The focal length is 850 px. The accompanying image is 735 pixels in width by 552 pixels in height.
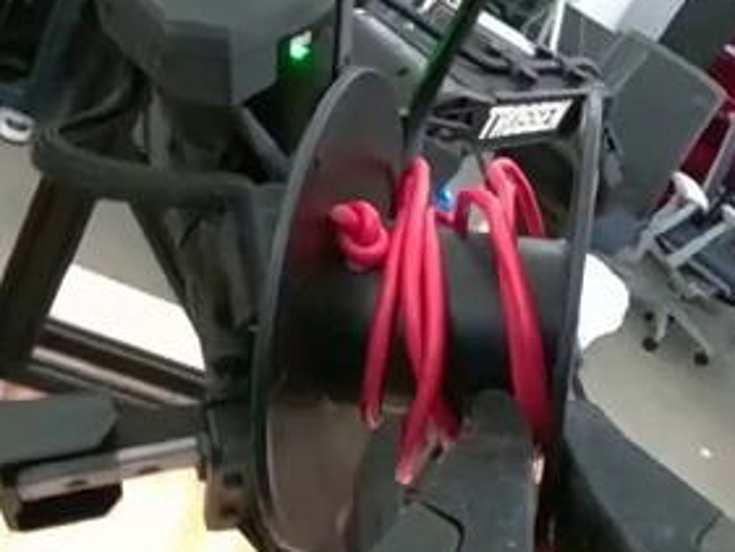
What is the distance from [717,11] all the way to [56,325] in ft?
15.218

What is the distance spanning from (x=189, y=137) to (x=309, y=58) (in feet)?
0.154

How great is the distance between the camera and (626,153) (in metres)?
3.143

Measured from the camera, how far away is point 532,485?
0.252ft

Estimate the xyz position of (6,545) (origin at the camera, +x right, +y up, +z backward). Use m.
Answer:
(-0.236, -0.179, -0.583)

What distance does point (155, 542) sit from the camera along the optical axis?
638mm

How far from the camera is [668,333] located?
3933mm

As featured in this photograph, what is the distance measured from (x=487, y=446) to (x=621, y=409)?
10.351 ft

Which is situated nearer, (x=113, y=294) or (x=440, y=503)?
(x=440, y=503)

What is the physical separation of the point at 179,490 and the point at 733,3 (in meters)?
4.712

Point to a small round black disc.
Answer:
(323, 404)

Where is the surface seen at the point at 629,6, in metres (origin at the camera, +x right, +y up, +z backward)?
(1.588, 1.630, -4.981)

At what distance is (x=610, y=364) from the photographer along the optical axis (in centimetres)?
332.8

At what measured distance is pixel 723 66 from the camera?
15.019 ft

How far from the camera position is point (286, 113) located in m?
0.255

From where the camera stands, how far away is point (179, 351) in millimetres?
827

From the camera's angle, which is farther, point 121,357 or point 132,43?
point 121,357

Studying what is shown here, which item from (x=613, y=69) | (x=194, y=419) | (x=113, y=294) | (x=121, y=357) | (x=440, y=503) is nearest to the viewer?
(x=440, y=503)
